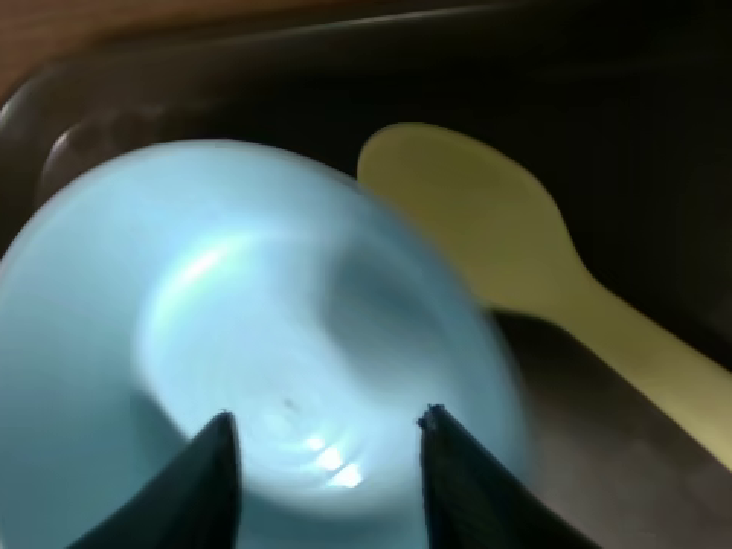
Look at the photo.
From the viewpoint of this photo, point (360, 255) is 0.119 m away.
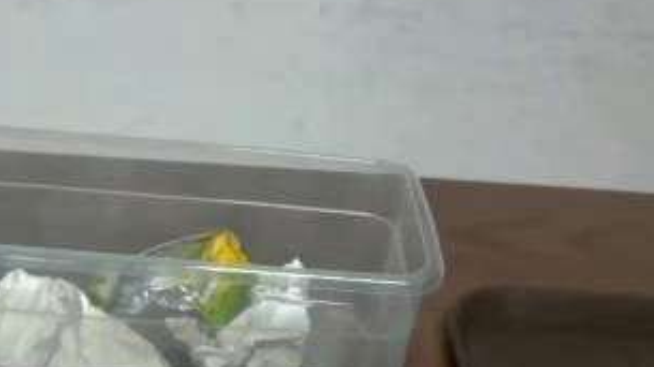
From the viewpoint of this photo, point (515, 170) is 0.643 m away.
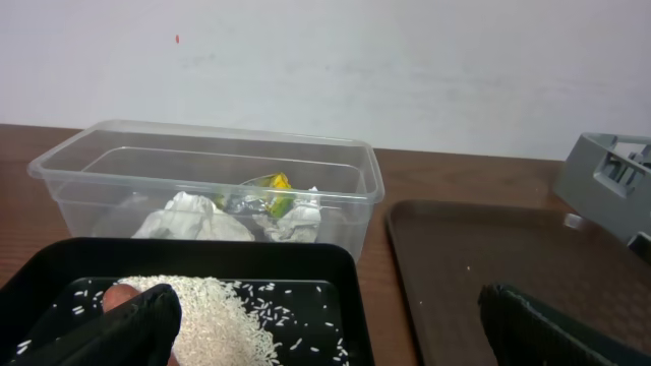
From the viewpoint of this photo, point (250, 281) is 0.325 m away.
